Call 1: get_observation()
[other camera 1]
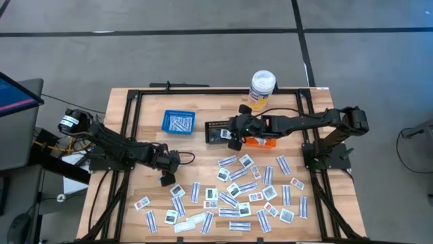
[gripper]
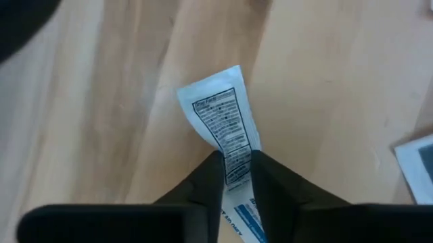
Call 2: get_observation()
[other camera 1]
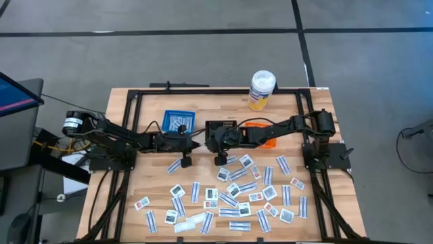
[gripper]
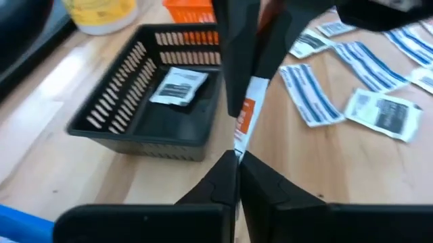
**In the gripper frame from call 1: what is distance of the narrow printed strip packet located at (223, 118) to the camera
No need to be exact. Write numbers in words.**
eleven centimetres

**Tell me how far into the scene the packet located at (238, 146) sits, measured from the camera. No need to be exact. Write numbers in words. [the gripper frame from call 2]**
ten centimetres

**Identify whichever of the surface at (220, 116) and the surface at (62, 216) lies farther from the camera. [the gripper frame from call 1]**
the surface at (220, 116)

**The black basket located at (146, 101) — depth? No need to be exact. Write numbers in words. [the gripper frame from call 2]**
twenty-five centimetres

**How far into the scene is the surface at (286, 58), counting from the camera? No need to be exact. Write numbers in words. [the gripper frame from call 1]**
eleven centimetres

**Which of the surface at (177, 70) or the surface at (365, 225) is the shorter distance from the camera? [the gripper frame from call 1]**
the surface at (365, 225)

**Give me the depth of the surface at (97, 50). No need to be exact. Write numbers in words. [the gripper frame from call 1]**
eleven centimetres

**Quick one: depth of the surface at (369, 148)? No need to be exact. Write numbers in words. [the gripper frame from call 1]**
eleven centimetres

